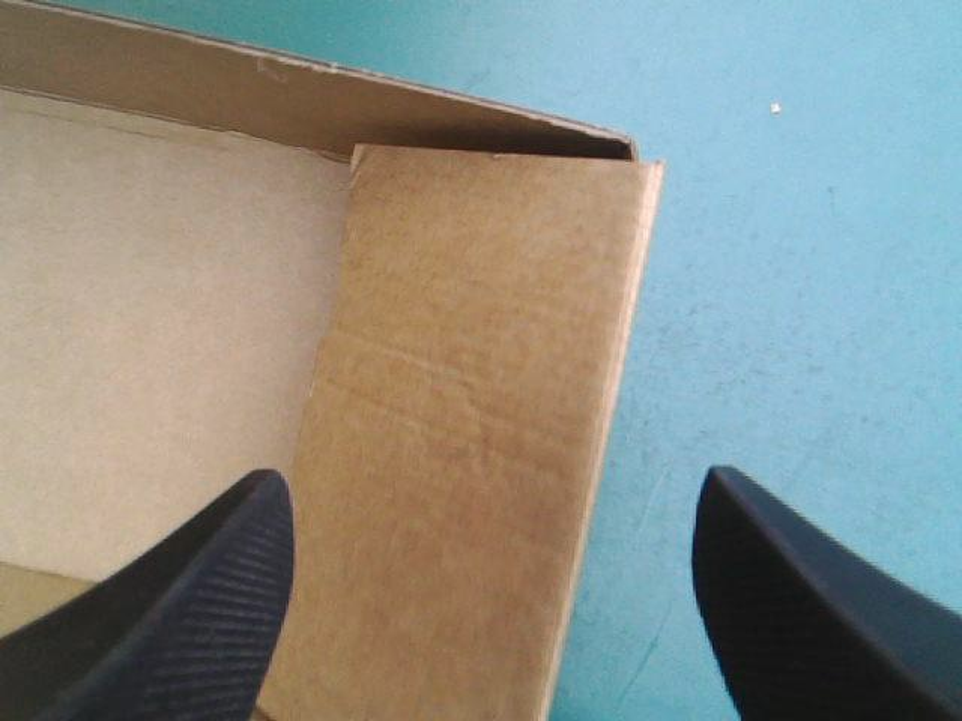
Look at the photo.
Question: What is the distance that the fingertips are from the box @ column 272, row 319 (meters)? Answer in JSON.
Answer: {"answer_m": 0.182}

